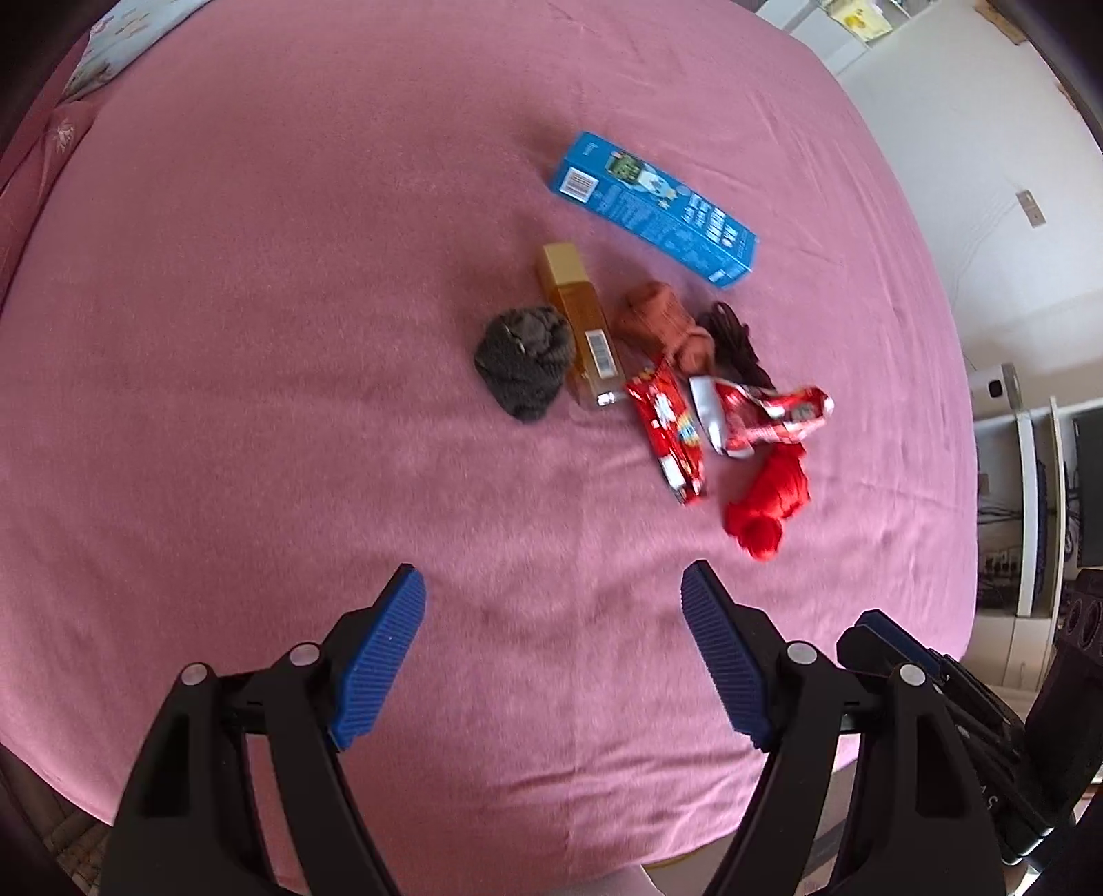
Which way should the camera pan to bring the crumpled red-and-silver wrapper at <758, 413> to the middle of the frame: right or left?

right

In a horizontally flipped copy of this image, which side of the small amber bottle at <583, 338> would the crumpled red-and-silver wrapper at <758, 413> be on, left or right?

left

